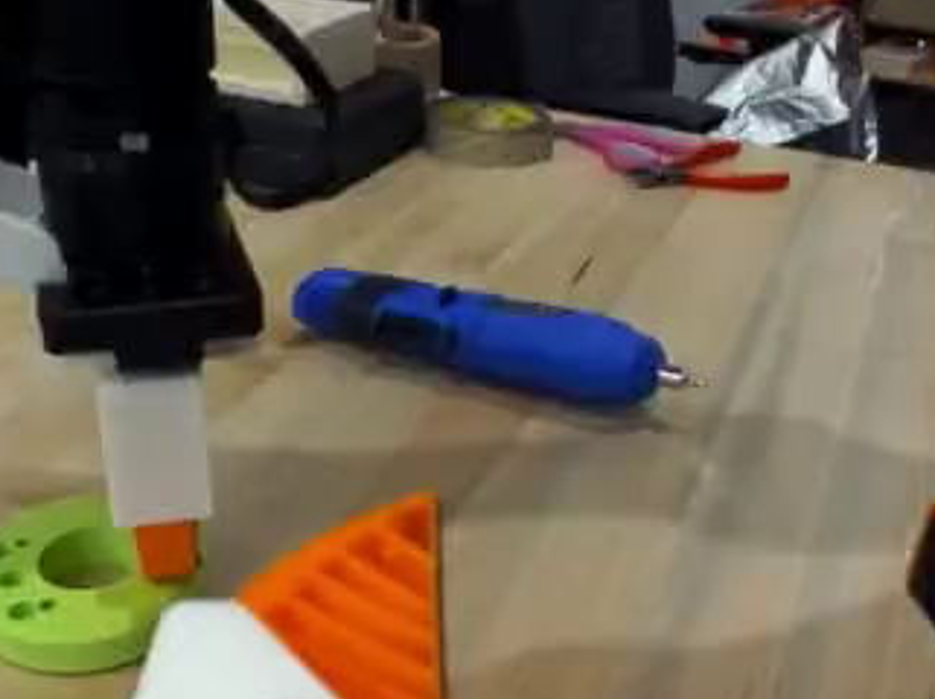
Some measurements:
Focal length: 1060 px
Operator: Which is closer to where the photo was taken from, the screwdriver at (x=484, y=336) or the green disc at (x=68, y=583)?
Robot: The green disc
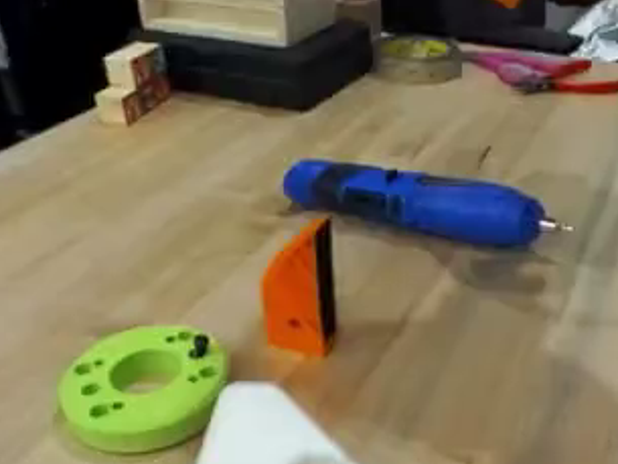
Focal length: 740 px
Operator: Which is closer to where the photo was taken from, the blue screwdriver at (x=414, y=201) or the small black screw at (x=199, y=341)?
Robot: The small black screw
